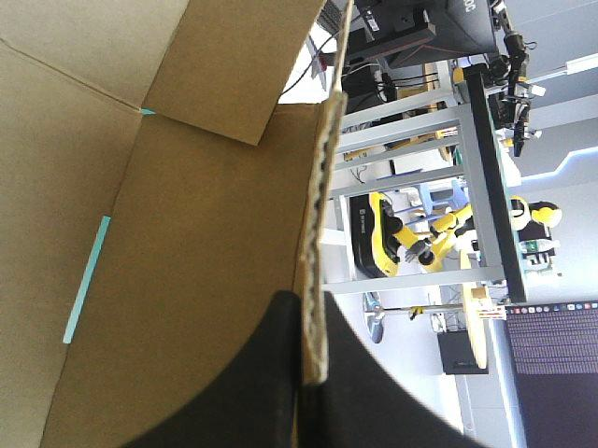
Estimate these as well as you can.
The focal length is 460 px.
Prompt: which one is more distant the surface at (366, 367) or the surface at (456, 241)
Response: the surface at (456, 241)

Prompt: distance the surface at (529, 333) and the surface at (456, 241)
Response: 1.10 meters

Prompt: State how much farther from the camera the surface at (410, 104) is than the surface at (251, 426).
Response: 2.31 meters

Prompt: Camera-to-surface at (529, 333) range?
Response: 4.29 meters

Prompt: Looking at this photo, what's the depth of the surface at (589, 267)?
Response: 4.15 meters

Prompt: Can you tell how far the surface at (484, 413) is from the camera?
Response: 4.48 meters

